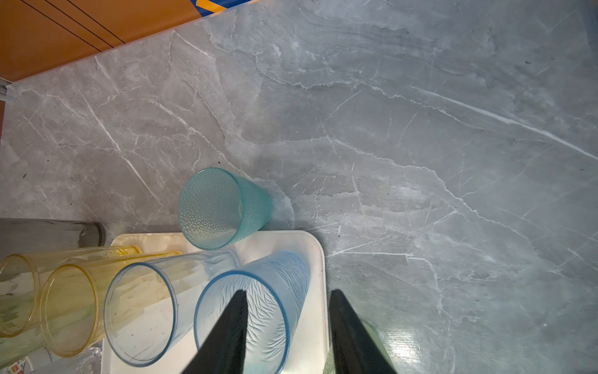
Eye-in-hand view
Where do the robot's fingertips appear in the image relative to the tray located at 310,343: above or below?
above
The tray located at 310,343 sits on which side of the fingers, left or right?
right
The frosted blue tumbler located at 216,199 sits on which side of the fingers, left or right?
left
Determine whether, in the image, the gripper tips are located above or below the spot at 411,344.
above
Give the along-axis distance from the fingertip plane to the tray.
3.8 inches
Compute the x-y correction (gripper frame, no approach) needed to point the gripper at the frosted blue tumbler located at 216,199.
left by 3.0 inches; down by 1.0 inches
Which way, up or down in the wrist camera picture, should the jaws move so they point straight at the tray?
down
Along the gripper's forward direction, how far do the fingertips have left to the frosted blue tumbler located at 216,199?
4.9 inches
